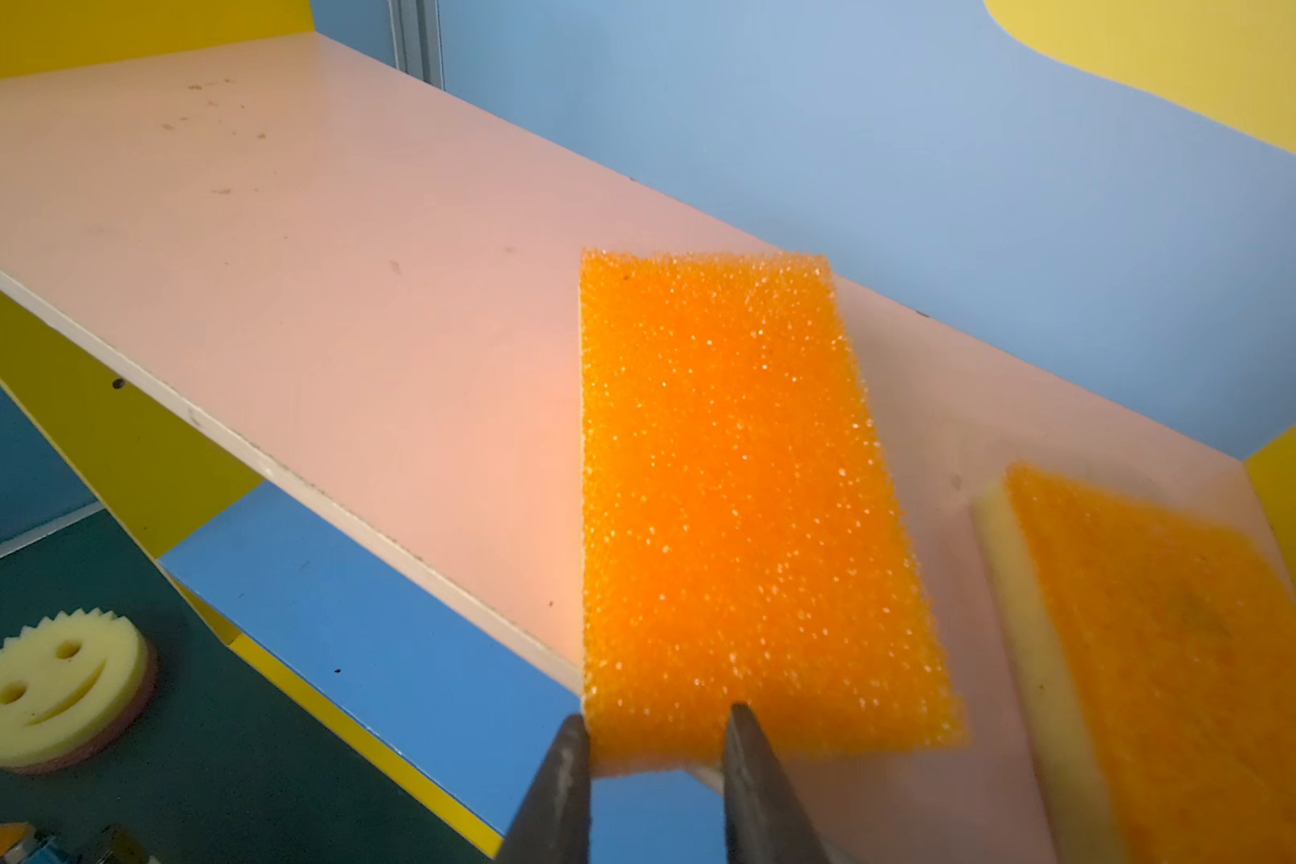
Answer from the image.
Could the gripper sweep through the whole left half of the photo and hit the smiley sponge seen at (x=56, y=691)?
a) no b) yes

b) yes

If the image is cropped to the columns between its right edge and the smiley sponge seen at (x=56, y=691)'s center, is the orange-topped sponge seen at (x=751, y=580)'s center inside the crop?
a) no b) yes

b) yes

